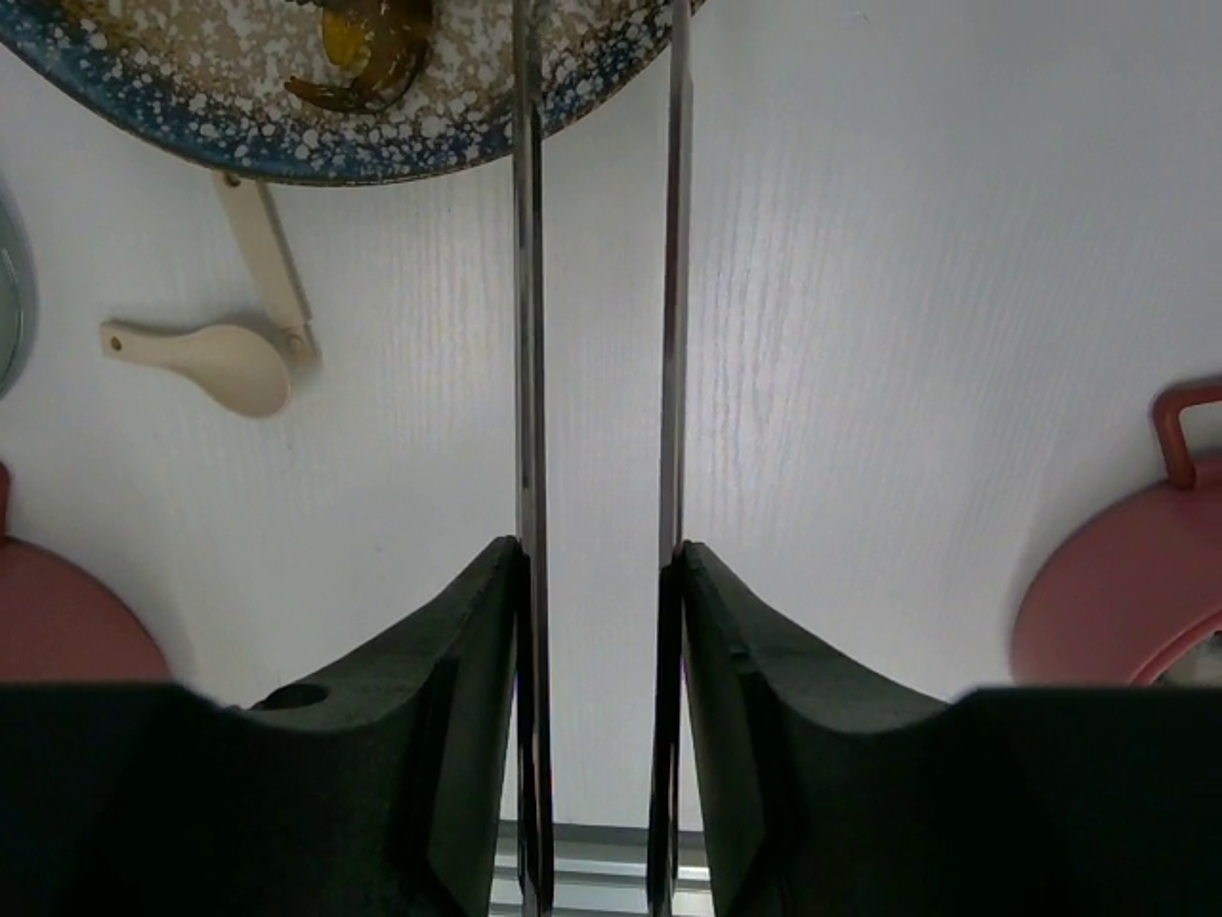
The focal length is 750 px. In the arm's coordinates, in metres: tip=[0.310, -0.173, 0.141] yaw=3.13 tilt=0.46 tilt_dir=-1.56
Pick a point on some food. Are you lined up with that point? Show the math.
Food: at (384, 37)
Going straight down, the gripper lands at: (613, 374)
Gap right in the image ≈ -0.067 m
Gap up in the image ≈ 0.105 m
Image right, in the arm's axes = (cos(yaw), sin(yaw)) = (cos(3.13), sin(3.13)) = (-1.000, 0.012)
Image up, in the arm's axes = (-sin(yaw), cos(yaw)) = (-0.012, -1.000)
Move = gap right × image right + gap up × image up = -0.067 × (-1.000, 0.012) + 0.105 × (-0.012, -1.000) = (0.066, -0.106) m
Goal = tip + move = (0.310, -0.173) + (0.066, -0.106) = (0.376, -0.279) m
Distance to move = √(0.066² + (-0.106)²) = 0.125 m
Lined up (within 0.02 m)? 0.125 ≥ 0.02, so no
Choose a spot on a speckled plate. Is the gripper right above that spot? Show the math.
Speckled plate: at (188, 75)
Going straight down, the gripper lands at: (613, 374)
Gap right in the image ≈ -0.130 m
Gap up in the image ≈ 0.094 m
Image right, in the arm's axes = (cos(yaw), sin(yaw)) = (cos(3.13), sin(3.13)) = (-1.000, 0.012)
Image up, in the arm's axes = (-sin(yaw), cos(yaw)) = (-0.012, -1.000)
Move = gap right × image right + gap up × image up = -0.130 × (-1.000, 0.012) + 0.094 × (-0.012, -1.000) = (0.129, -0.096) m
Goal = tip + move = (0.310, -0.173) + (0.129, -0.096) = (0.439, -0.269) m
Distance to move = √(0.129² + (-0.096)²) = 0.161 m
Lined up (within 0.02 m)? 0.161 ≥ 0.02, so no
